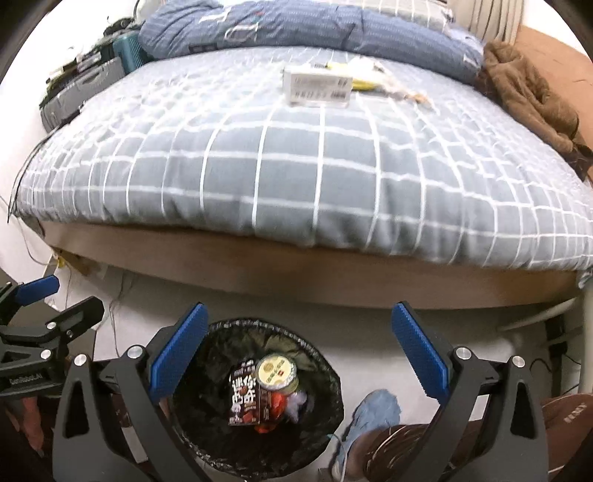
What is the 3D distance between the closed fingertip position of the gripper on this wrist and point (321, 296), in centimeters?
22.1

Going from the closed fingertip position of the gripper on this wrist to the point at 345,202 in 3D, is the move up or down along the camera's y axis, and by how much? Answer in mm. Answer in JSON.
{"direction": "up", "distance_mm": 67}

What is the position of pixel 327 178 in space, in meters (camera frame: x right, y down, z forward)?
(0.019, -0.049, 0.171)

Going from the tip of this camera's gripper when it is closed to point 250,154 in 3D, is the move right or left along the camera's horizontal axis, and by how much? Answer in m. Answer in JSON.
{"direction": "left", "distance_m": 0.044}

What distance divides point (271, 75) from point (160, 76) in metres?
0.423

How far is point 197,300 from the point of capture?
618 millimetres

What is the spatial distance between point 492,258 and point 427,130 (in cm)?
16.4

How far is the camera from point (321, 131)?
18.2 centimetres

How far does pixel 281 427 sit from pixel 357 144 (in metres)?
0.555

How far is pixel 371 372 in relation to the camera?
51.4 centimetres

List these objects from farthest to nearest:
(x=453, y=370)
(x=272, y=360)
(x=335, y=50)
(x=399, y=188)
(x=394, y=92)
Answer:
(x=335, y=50) > (x=272, y=360) > (x=394, y=92) > (x=399, y=188) > (x=453, y=370)

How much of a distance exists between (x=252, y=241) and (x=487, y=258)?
25.7 centimetres

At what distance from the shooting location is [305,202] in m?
0.173

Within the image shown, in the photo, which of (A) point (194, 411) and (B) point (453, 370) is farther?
(A) point (194, 411)

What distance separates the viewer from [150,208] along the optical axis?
0.187m

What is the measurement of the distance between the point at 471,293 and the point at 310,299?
27.6 cm

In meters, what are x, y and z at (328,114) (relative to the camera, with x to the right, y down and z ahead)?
(0.026, -0.126, 0.200)

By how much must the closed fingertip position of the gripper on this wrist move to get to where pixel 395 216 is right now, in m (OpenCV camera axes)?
(0.076, -0.057, 0.049)

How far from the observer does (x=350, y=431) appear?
0.395 meters

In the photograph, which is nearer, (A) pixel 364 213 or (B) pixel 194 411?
(A) pixel 364 213

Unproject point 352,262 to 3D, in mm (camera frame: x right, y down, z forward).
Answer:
(56, 23, 251)

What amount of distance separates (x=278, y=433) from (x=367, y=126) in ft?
1.892

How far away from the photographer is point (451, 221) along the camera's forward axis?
6.86 inches

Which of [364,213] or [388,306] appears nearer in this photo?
[364,213]

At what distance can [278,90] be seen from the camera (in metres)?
0.265

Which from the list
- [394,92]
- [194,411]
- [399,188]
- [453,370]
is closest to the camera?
[453,370]

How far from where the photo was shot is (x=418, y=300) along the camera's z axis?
0.333 m
